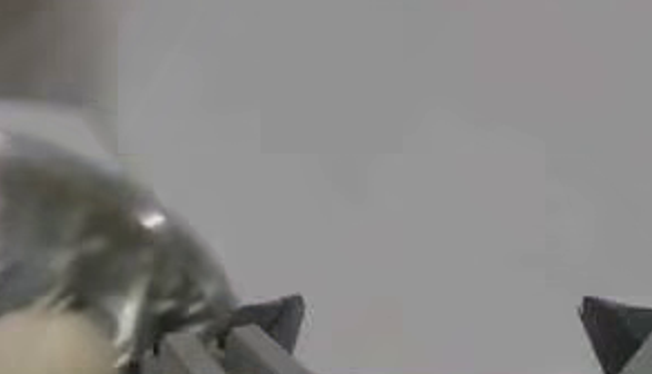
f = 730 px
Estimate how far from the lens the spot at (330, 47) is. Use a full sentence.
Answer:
The camera sees the spot at (330, 47) at a depth of 60.9 centimeters.
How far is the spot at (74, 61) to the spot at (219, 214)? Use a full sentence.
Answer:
A string stretched from the spot at (74, 61) to the spot at (219, 214) would measure 45.0 centimeters.
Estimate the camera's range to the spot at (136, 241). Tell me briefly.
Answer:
The spot at (136, 241) is at a depth of 43.7 centimeters.
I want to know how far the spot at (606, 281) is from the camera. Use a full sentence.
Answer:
The spot at (606, 281) has a depth from the camera of 39.8 centimeters.
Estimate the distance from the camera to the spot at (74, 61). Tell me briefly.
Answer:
The spot at (74, 61) sits 105.6 centimeters from the camera.
